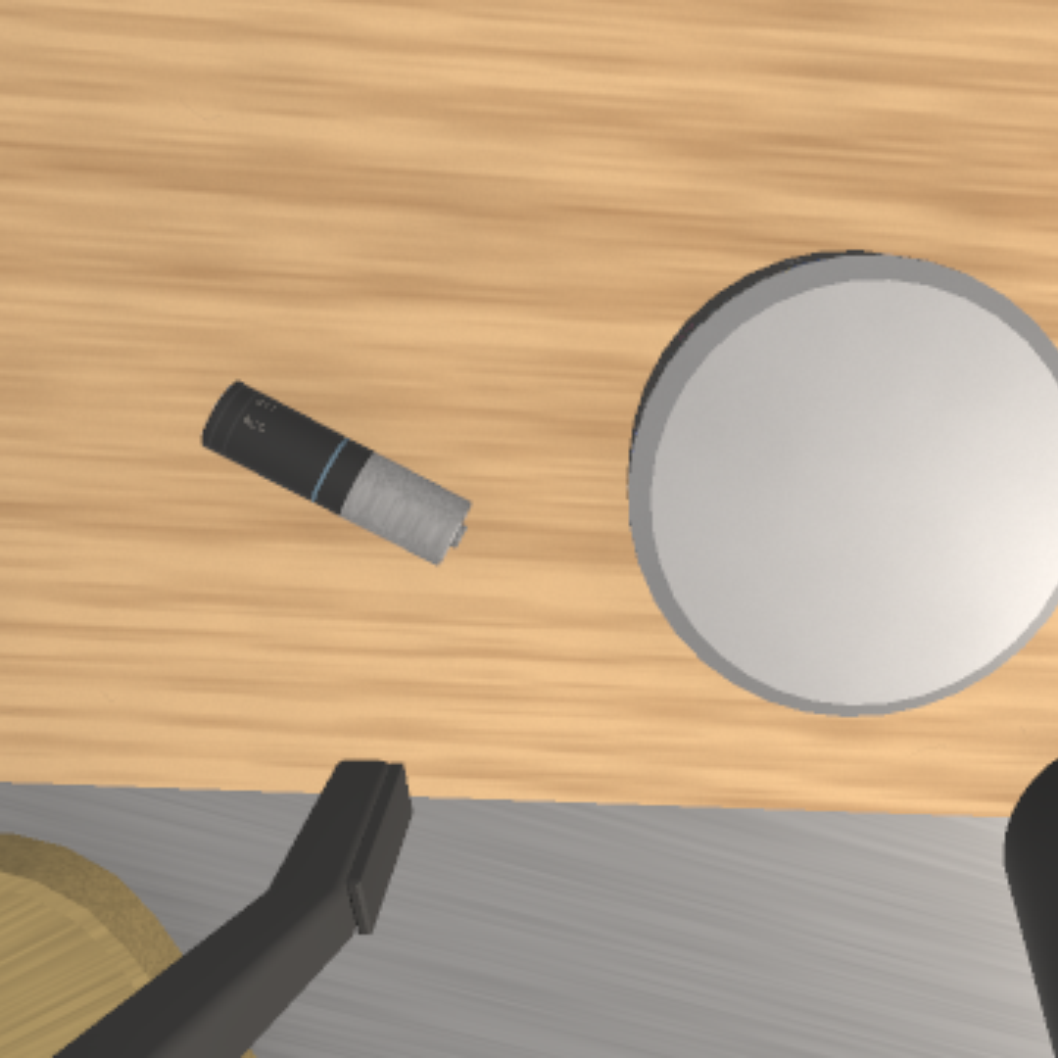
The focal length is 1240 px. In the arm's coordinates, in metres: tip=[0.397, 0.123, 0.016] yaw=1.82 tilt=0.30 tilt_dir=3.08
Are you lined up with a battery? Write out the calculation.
Battery: at (336, 471)
Going straight down, the gripper lands at: (730, 656)
Error right in the image ≈ -0.072 m
Error up in the image ≈ 0.032 m
Image right, in the arm's axes = (cos(yaw), sin(yaw)) = (cos(1.82), sin(1.82)) = (-0.247, 0.969)
Image up, in the arm's axes = (-sin(yaw), cos(yaw)) = (-0.969, -0.247)
Move = error right · image right + error up · image up = -0.072 · (-0.247, 0.969) + 0.032 · (-0.969, -0.247) = (-0.013, -0.078) m
Goal = tip + move = (0.397, 0.123) + (-0.013, -0.078) = (0.384, 0.045) m
Distance to move = √((-0.013)² + (-0.078)²) = 0.079 m
Lined up (within 0.02 m)? 0.079 ≥ 0.02, so no
